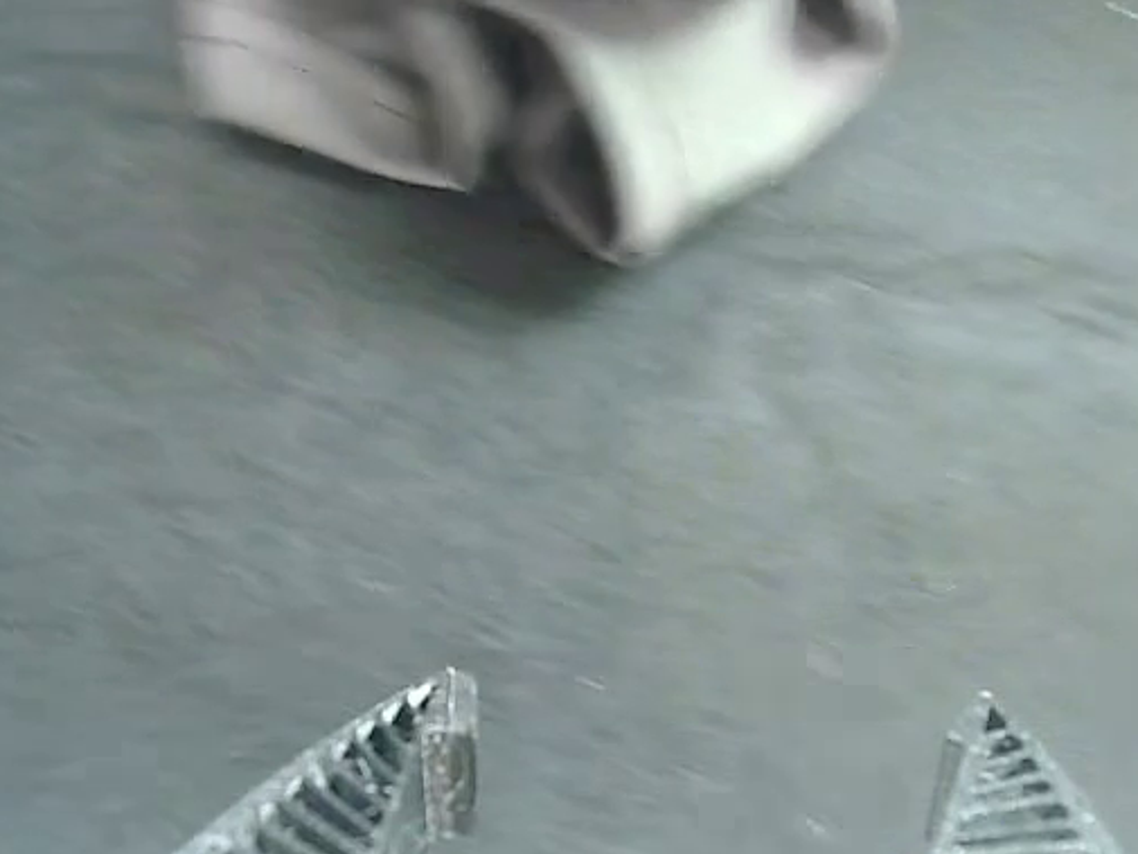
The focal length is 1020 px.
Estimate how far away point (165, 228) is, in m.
0.16
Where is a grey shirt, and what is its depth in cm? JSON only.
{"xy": [539, 93], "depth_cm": 18.0}
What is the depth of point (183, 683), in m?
0.15
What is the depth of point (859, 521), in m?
0.18
